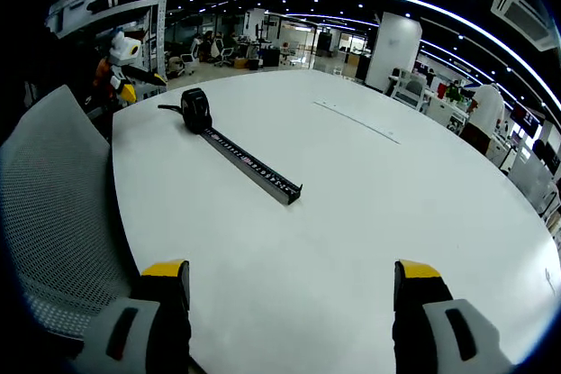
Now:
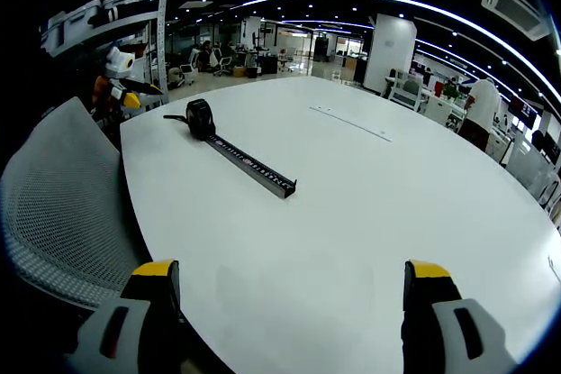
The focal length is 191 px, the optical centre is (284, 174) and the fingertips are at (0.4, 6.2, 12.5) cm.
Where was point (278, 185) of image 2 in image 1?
[281, 189]
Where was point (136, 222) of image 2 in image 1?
[121, 224]
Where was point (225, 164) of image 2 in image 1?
[222, 161]
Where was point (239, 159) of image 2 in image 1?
[236, 157]
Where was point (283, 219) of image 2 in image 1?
[284, 227]
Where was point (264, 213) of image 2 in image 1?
[263, 219]
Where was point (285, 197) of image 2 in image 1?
[289, 203]
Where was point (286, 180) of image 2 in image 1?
[290, 184]
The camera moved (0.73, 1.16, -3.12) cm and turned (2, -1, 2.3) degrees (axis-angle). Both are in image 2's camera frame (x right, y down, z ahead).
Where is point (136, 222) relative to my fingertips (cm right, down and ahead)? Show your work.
Match in image 1: (121, 224)
Lens distortion: too large to triangulate
Estimated depth ~ 22.9 cm
Right of the camera ~ -23.6 cm
Down from the camera ~ 7.5 cm
Offset = (right, down, depth) - fingertips = (-23.6, 7.5, 22.9) - (0.4, 6.2, 12.5) = (-24.0, 1.3, 10.4) cm
Between the fingers? no
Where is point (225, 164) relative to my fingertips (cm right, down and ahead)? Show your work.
Match in image 1: (222, 161)
Lens distortion: small
With the camera's turn undone = (222, 161) rotated by (-2, 1, -2.3) degrees = (225, 170)
Disparity in y = 170 - 164 = 6 px, too small to triangulate
Estimated depth ~ 34.6 cm
Right of the camera ~ -11.1 cm
Down from the camera ~ -1.9 cm
Offset = (right, down, depth) - fingertips = (-11.1, -1.9, 34.6) - (0.4, 6.2, 12.5) = (-11.5, -8.1, 22.1) cm
Between the fingers? no
